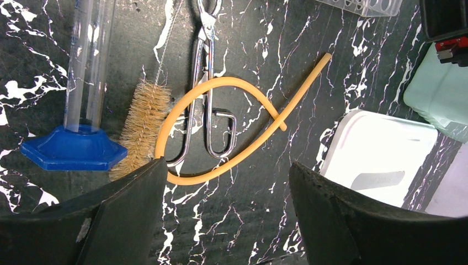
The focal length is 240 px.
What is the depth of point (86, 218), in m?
0.068
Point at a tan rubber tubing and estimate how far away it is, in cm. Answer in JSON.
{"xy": [218, 82], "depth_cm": 19.4}
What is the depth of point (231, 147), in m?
0.238
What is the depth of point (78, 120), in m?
0.145
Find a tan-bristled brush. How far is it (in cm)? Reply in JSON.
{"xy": [148, 111], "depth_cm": 17.3}
